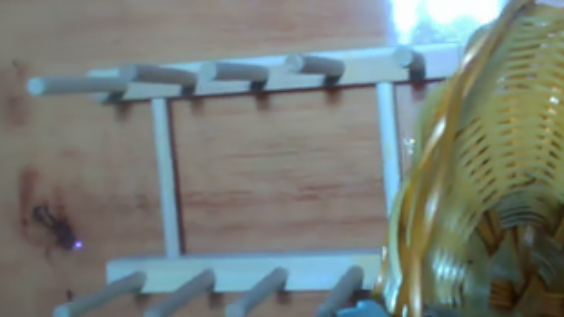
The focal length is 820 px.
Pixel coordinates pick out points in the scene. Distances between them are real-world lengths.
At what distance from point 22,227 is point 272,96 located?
18.1 cm

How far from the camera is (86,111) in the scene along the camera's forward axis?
1.613ft

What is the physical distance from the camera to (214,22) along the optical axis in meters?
0.47

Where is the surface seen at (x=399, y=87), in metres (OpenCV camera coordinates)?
(0.064, -0.039, 0.449)

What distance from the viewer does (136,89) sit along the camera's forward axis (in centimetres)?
46.6

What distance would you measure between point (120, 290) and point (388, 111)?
175 mm

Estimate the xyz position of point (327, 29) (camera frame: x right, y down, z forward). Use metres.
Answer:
(0.025, -0.072, 0.455)

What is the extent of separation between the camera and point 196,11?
47.1 centimetres

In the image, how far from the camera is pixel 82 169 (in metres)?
0.50

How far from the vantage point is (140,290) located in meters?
0.47

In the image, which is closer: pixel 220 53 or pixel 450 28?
pixel 450 28

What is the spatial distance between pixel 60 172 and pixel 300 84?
163 mm

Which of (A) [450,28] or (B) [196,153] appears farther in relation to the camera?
(B) [196,153]

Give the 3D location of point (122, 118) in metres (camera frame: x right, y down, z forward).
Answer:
(-0.095, -0.024, 0.487)

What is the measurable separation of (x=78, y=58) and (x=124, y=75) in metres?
0.14

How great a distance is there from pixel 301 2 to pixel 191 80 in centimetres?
7.7

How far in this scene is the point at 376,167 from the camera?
0.46 metres

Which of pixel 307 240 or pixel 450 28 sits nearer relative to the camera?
pixel 450 28

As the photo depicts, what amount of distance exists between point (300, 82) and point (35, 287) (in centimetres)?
21.5

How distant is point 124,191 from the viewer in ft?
1.61

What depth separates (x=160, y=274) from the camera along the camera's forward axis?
1.546 ft
